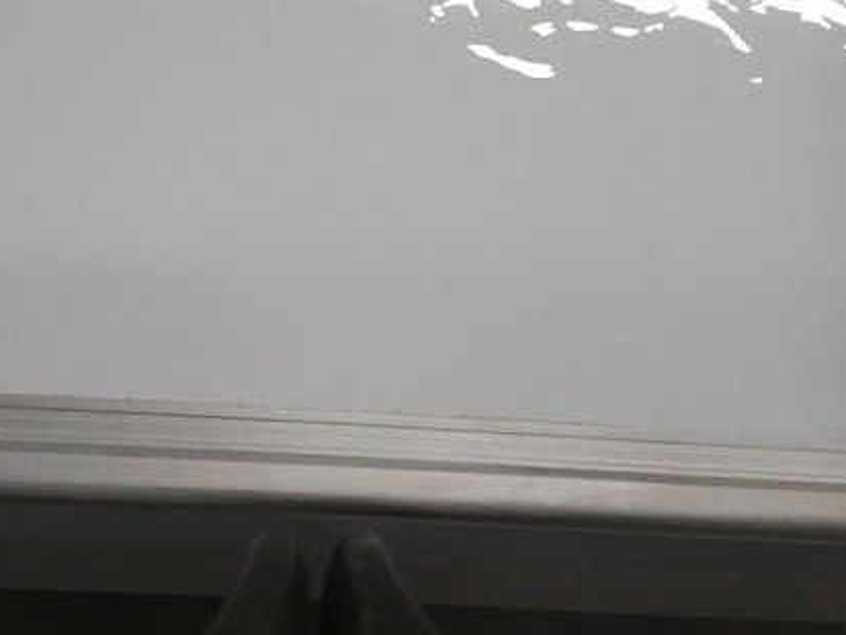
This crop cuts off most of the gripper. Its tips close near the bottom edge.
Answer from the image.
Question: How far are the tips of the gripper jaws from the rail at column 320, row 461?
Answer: 8.6 cm

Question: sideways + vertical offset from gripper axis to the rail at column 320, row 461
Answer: 0.1 cm to the right; 2.6 cm down

